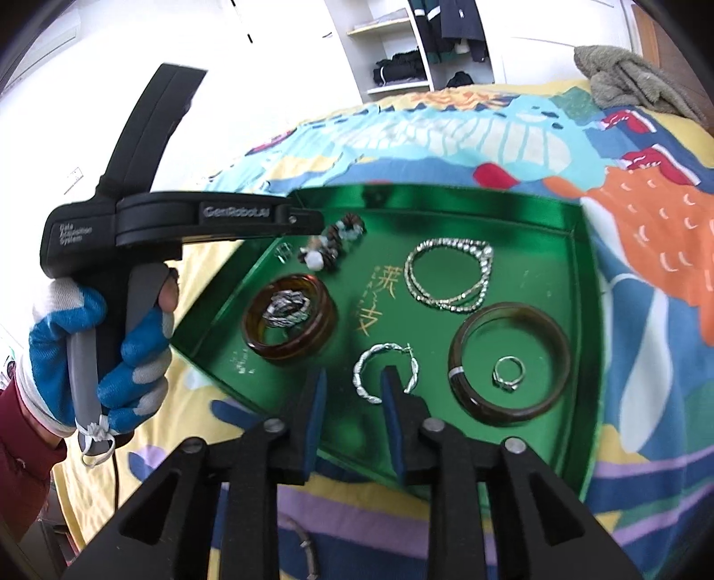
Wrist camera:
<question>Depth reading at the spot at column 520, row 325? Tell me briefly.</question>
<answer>Maybe 14.6 cm.</answer>
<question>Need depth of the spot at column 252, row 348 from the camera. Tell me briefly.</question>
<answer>19.0 cm or so.</answer>
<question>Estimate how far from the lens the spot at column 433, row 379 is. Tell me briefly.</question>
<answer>The camera is 14.9 cm from the spot at column 433, row 379.</answer>
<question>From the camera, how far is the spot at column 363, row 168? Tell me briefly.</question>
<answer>Depth: 33.9 cm.</answer>
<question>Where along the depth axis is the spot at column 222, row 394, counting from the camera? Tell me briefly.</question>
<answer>The depth is 18.5 cm.</answer>
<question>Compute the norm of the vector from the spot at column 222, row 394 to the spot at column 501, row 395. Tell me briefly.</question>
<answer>Around 19.1 cm, point to point.</answer>
